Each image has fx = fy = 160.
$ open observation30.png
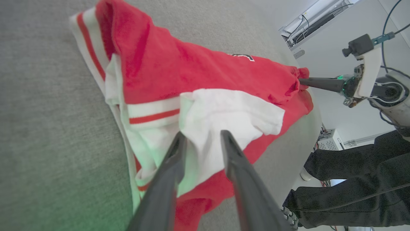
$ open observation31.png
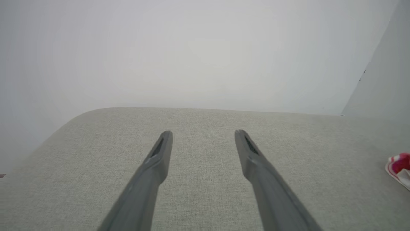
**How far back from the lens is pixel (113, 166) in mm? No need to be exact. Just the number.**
260

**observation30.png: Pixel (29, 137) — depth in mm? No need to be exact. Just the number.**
87

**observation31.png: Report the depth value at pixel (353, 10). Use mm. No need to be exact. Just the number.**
521

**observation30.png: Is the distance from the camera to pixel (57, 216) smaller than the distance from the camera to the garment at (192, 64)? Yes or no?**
Yes

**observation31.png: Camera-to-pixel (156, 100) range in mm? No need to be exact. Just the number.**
625

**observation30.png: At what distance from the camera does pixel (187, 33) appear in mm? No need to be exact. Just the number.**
219

